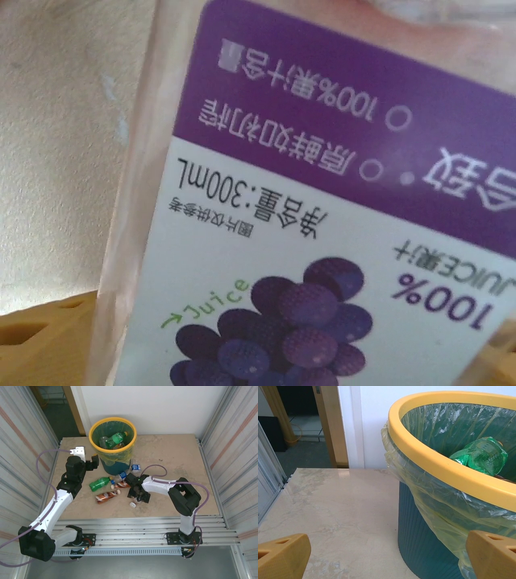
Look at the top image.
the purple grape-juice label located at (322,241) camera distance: 5.7 centimeters
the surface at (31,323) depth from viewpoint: 7.2 centimeters
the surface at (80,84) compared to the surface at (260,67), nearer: the surface at (260,67)
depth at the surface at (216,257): 6.1 centimeters
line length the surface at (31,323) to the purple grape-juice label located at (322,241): 6.8 centimeters
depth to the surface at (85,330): 7.5 centimeters
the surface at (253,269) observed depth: 6.0 centimeters
